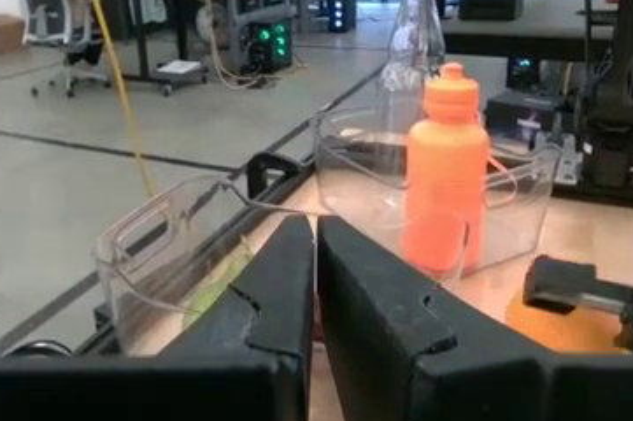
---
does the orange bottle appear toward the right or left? right
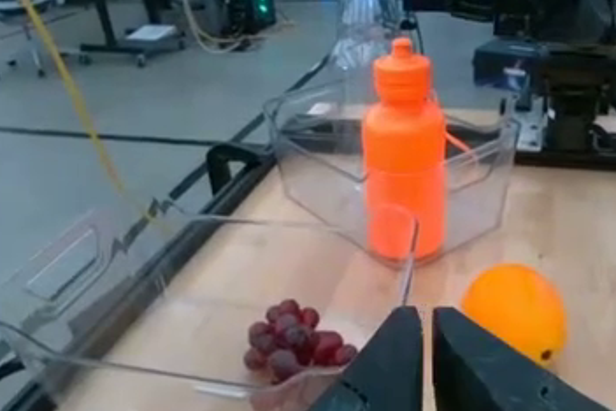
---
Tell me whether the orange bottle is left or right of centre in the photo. right
